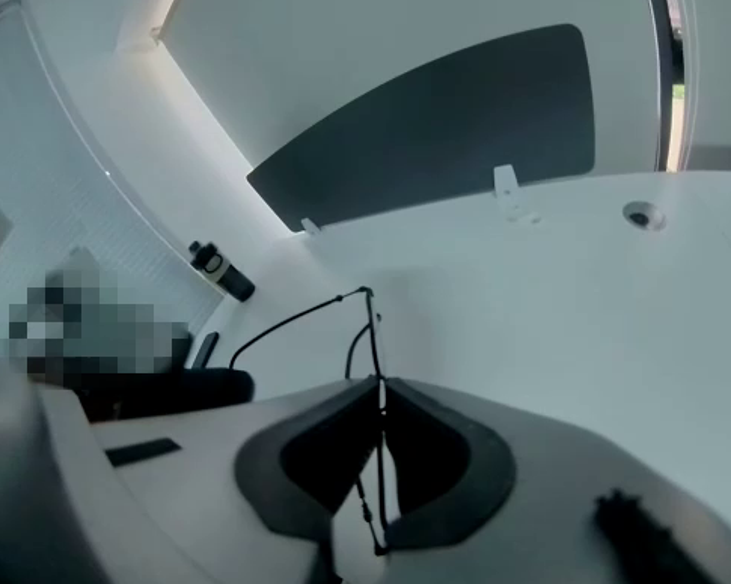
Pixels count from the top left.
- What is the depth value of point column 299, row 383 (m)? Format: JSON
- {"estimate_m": 0.357}
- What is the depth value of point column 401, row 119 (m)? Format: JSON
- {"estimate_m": 0.310}
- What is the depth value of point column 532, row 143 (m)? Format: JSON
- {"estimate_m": 0.249}
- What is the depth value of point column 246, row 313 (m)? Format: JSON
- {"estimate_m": 0.599}
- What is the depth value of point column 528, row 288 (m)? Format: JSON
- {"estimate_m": 0.236}
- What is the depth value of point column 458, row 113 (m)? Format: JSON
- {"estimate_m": 0.264}
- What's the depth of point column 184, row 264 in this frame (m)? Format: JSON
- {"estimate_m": 0.699}
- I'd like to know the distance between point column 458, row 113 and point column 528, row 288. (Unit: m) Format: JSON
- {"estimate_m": 0.277}
